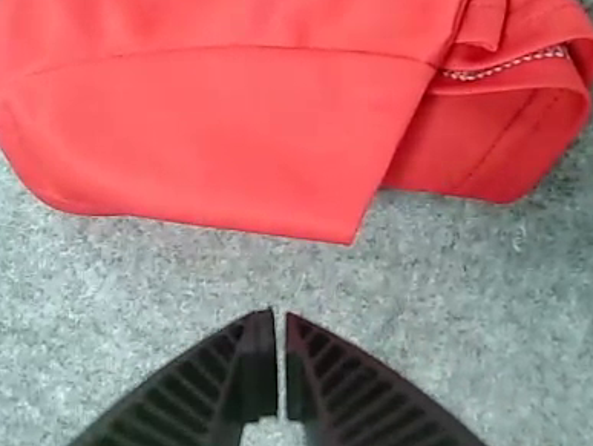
shallower of the surface at x=180, y=377 and the red shirt at x=244, y=26 - the surface at x=180, y=377
the surface at x=405, y=396 or the surface at x=403, y=146 farther away - the surface at x=403, y=146
the surface at x=180, y=377 to the red shirt at x=244, y=26 dist - 12 centimeters
distance from camera to the surface at x=284, y=131 - 19 centimeters
dist the surface at x=284, y=131 to the surface at x=172, y=397 - 10 centimeters
range to the surface at x=40, y=98 - 20 centimeters
the surface at x=54, y=432 distance to camera - 24 centimeters
